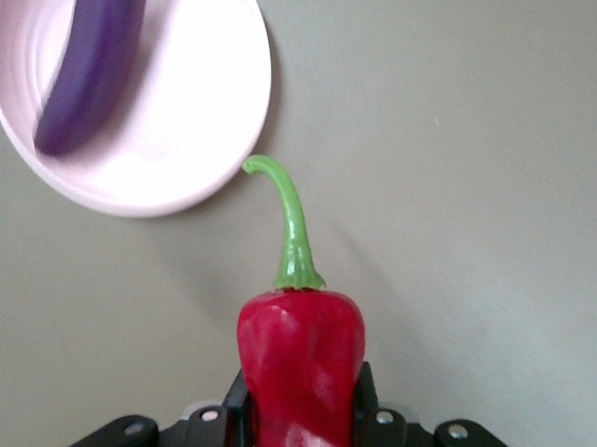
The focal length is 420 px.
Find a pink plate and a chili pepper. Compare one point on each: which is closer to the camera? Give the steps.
Pink plate: at (184, 126), depth: about 30.4 cm
Chili pepper: at (301, 332), depth: about 12.6 cm
Comparison: 12.6 < 30.4
Closer to the camera: chili pepper
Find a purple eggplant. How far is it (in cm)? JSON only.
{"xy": [100, 51], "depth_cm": 26.2}
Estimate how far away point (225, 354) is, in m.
0.337
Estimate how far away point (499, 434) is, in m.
0.345
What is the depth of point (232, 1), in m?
0.285
